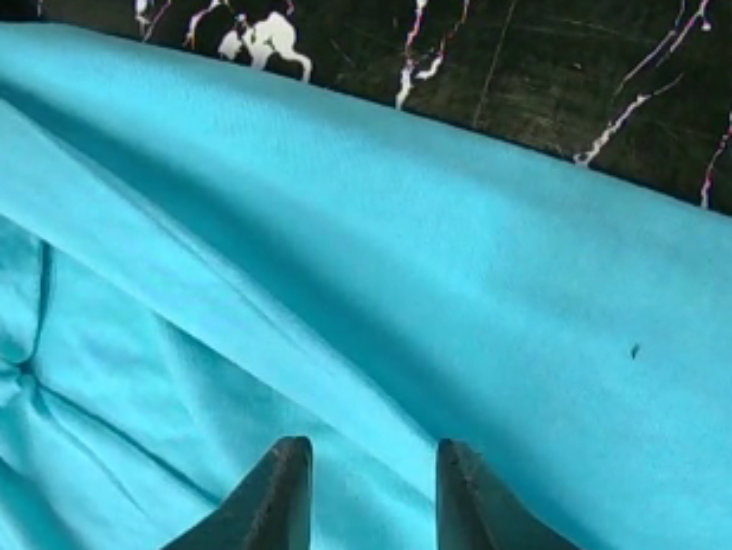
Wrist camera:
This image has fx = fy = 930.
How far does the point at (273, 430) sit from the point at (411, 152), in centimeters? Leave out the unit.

8.6

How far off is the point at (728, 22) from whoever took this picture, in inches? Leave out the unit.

7.6

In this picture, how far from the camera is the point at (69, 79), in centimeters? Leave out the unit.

25.9

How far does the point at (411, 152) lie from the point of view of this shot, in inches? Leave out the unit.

8.9

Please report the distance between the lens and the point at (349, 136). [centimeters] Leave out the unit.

23.4

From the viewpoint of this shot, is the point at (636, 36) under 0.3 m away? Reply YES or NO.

YES

